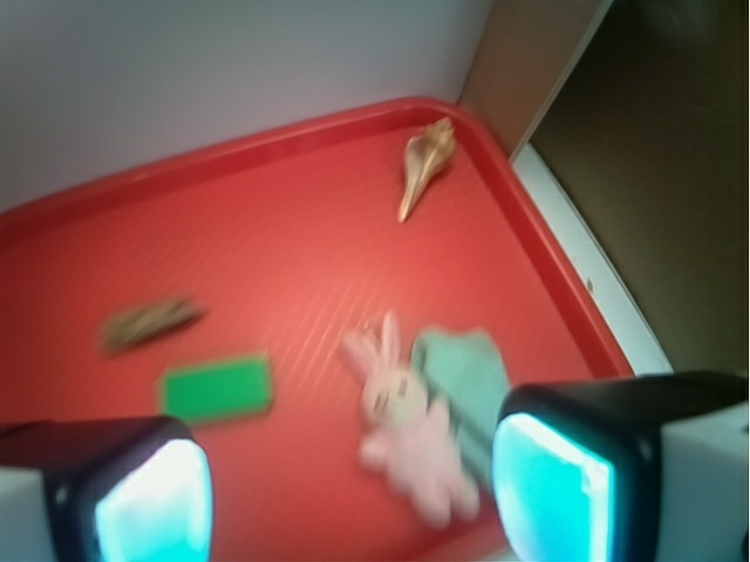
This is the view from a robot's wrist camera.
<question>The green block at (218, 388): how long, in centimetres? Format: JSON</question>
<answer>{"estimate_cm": 6.9}</answer>
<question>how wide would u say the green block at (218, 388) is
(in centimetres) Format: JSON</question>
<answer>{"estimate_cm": 3.6}</answer>
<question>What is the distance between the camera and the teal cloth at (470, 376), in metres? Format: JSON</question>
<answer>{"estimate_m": 0.225}</answer>
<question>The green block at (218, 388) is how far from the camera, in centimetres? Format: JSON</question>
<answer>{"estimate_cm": 22.8}</answer>
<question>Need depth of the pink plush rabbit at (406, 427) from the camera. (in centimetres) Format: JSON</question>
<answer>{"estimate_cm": 21.2}</answer>
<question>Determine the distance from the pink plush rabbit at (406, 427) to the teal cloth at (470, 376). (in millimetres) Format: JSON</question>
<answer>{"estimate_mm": 49}</answer>
